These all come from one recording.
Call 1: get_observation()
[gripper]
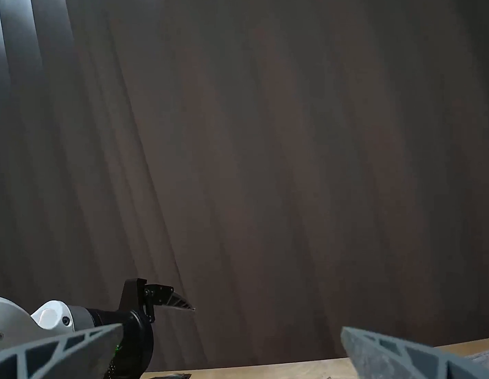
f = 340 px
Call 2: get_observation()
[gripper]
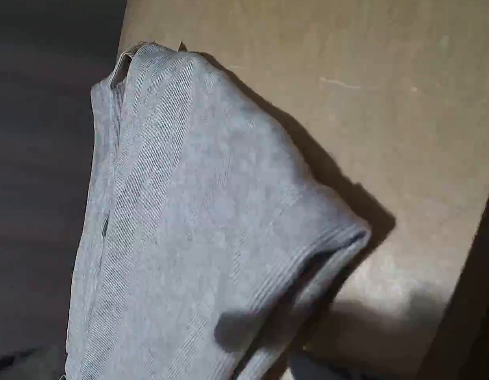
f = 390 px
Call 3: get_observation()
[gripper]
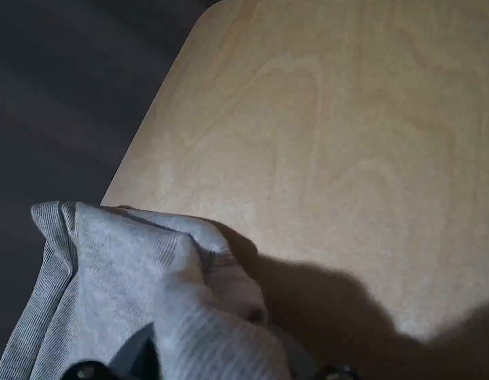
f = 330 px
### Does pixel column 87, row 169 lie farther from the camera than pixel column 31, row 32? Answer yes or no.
Yes

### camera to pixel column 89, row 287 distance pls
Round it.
It's 6 inches away.

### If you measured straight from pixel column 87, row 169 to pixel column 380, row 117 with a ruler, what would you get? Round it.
Around 28 inches, point to point.

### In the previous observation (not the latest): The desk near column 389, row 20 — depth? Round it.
The desk near column 389, row 20 sits about 5 inches away.

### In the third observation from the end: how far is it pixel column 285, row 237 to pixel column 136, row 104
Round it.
Around 27 inches, point to point.

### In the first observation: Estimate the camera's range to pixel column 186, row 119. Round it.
It's roughly 43 inches from the lens.

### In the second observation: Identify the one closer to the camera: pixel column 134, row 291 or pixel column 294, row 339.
Closer: pixel column 294, row 339

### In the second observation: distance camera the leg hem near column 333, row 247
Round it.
Close to 4 inches.

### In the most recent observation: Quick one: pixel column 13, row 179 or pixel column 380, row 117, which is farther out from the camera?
Pixel column 13, row 179 is further.

